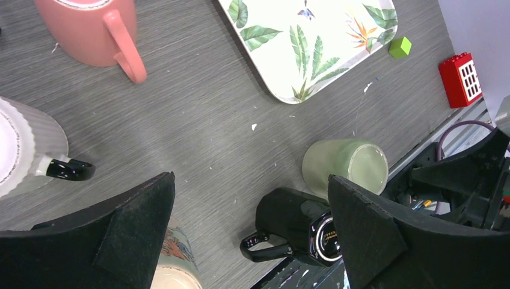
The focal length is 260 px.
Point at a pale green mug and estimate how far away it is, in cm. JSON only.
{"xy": [351, 159], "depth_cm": 32.1}
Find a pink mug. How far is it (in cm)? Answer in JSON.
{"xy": [91, 25], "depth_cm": 21.1}
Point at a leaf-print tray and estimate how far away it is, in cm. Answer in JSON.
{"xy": [308, 38], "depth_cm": 40.0}
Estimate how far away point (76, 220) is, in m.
0.079
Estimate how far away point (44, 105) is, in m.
0.267
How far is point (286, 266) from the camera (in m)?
0.381
